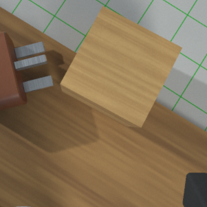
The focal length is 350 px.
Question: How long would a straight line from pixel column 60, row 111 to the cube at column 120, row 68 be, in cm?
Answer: 6.0

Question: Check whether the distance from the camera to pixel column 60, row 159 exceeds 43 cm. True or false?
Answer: False.

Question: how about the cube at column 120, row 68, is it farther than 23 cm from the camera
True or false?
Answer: False.

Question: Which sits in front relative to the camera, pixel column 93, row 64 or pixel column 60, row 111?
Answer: pixel column 93, row 64

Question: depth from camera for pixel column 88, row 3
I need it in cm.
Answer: 23.2

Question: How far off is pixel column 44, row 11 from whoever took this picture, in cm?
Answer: 22.9

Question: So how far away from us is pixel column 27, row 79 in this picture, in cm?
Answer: 22.3

